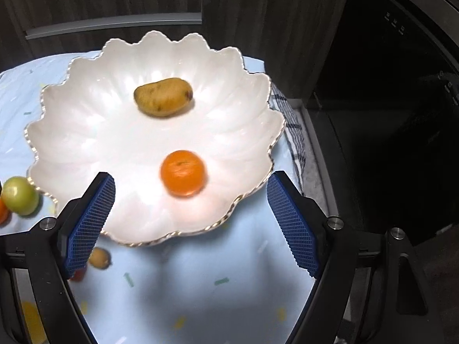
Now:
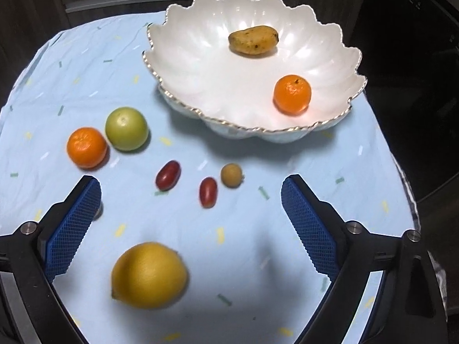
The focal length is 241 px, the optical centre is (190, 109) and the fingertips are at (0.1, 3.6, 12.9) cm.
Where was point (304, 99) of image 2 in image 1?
[195, 181]
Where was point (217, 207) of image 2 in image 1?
[84, 284]
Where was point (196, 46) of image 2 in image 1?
[101, 103]
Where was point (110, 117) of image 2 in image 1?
[5, 185]
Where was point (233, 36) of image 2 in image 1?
[137, 93]
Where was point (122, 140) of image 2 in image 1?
[13, 208]
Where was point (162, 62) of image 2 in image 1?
[53, 130]
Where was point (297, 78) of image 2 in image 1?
[188, 156]
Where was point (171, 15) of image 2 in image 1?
[74, 69]
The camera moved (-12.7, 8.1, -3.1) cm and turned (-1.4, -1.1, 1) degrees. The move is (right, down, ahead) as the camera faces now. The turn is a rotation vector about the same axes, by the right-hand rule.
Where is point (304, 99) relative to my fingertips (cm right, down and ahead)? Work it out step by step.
Match in image 1: (195, 181)
Lens distortion: too large to triangulate
Depth by eye: about 25.5 cm
Right of the camera: about 13.1 cm
Down from the camera: about -1.2 cm
From the fingertips = (right, down, depth) - fingertips = (13.1, -1.2, 25.5) - (0.1, 3.6, 12.9) = (13.0, -4.8, 12.6) cm
Between the fingers? no
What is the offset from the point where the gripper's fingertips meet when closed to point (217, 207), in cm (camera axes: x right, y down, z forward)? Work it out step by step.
Match in image 1: (84, 284)
Lens distortion: too large to triangulate
Depth by eye: about 21.7 cm
Right of the camera: about 2.6 cm
Down from the camera: about 9.4 cm
From the fingertips = (right, down, depth) - fingertips = (2.6, 9.4, 21.7) - (0.1, 3.6, 12.9) = (2.5, 5.8, 8.8) cm
Between the fingers? no
